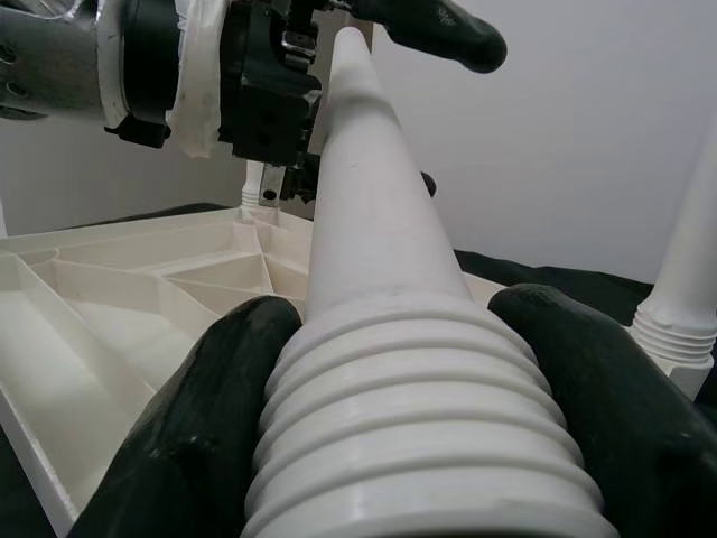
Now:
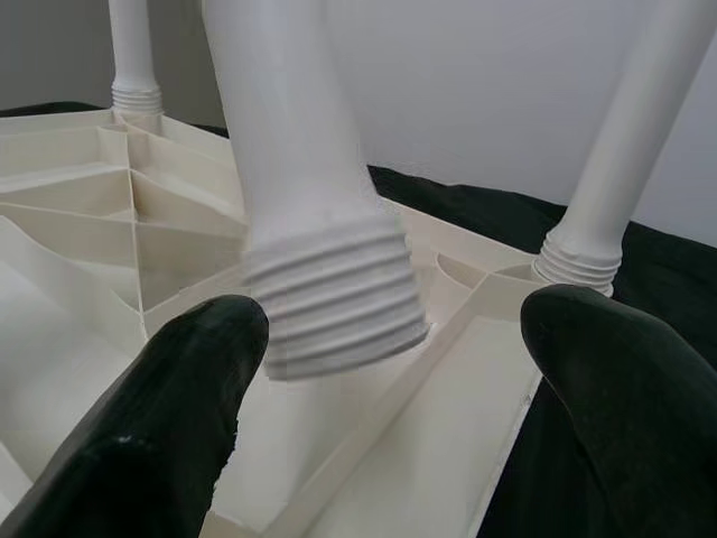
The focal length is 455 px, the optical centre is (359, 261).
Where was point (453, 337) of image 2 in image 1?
hidden
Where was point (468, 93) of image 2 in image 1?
[537, 193]
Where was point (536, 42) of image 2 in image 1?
[596, 148]
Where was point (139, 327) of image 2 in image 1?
hidden
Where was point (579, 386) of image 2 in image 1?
on the gripper
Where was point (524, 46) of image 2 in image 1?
[586, 152]
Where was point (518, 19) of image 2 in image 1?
[577, 131]
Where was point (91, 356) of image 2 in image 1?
hidden
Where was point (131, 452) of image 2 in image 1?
on the gripper
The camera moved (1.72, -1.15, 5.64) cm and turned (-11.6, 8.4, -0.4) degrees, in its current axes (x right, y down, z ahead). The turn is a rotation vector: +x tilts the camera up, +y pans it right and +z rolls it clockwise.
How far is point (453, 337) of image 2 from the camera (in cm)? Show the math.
In image 1: hidden, so can't triangulate
Depth: about 22.9 cm
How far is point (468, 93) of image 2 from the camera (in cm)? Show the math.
In image 1: (537, 193)
Lens distortion: small
Corrected for the turn = (537, 193) rotated by (11.6, -8.4, 0.4) degrees = (471, 101)
Parallax in y = 101 - 93 = 8 px, too small to triangulate
Depth: about 46.0 cm
